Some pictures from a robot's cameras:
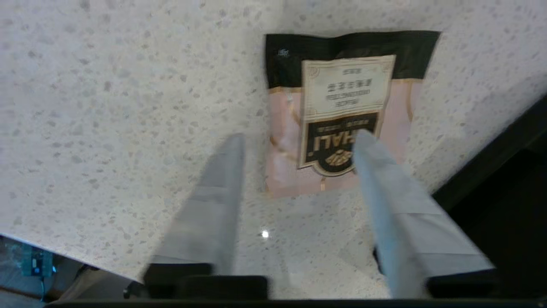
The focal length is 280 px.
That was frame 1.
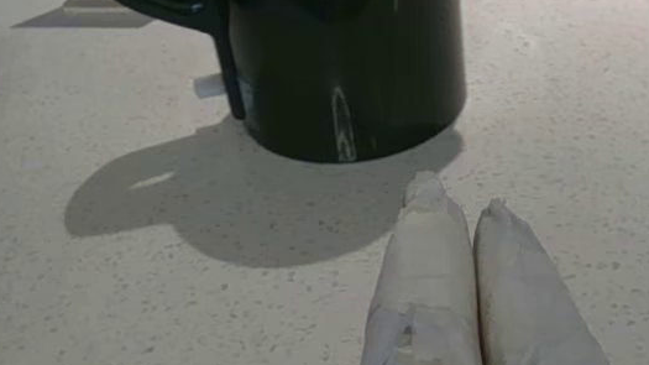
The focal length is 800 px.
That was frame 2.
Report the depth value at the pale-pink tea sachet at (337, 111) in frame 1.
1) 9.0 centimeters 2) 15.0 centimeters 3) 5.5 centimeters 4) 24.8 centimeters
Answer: 2
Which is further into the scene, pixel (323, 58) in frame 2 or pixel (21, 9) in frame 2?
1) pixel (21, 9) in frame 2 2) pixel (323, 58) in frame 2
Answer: 1
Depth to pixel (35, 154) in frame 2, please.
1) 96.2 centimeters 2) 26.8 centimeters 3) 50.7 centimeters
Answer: 3
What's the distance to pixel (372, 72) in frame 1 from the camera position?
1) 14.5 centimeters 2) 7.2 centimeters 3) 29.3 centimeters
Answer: 1
